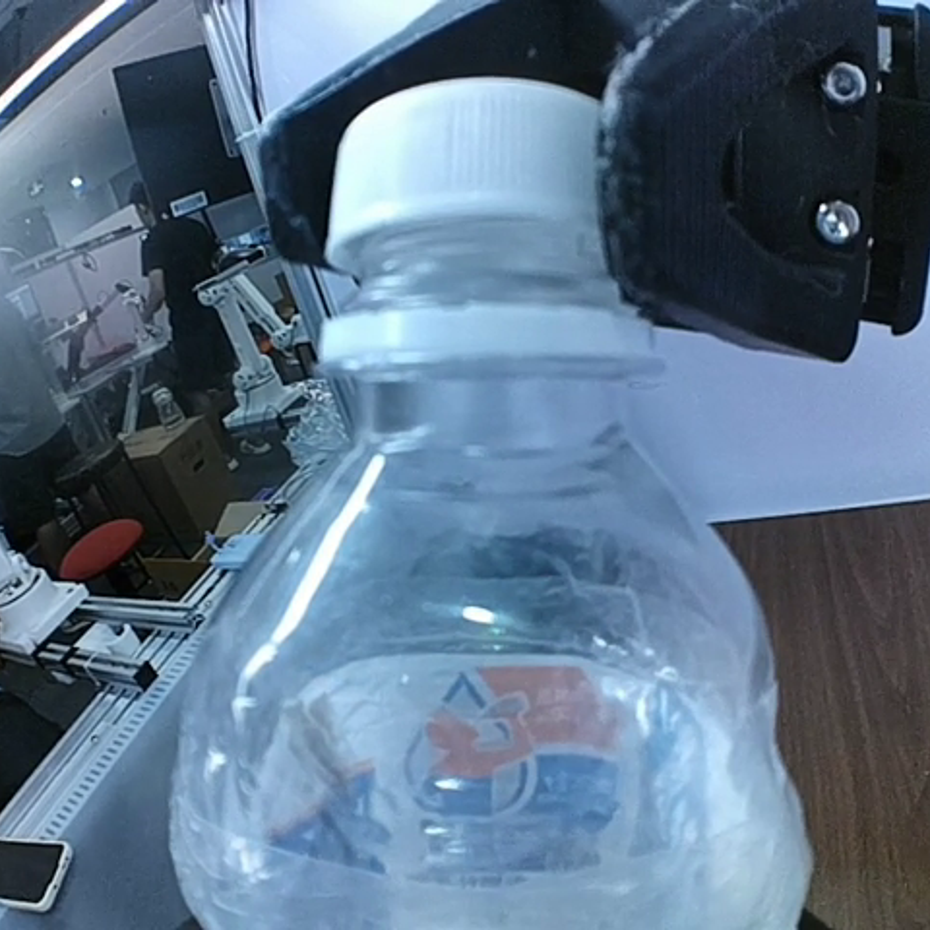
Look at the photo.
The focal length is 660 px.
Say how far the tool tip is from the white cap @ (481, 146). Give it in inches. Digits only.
3.6
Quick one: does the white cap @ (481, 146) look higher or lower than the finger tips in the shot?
higher
